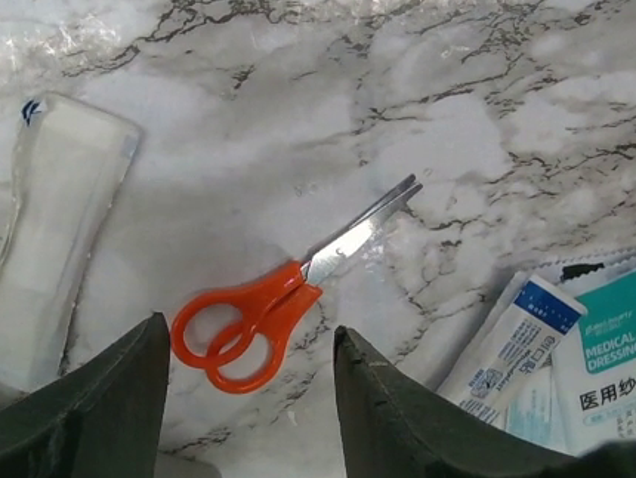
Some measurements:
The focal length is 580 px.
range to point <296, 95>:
0.169 metres.
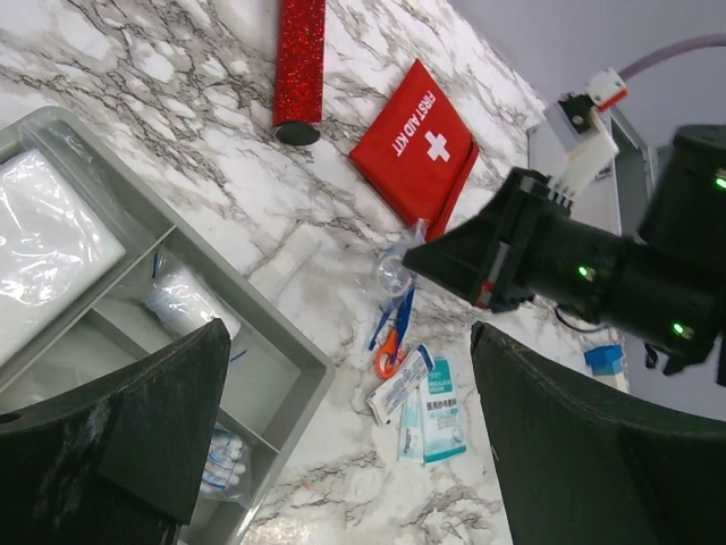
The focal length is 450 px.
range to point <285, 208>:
0.361 metres.
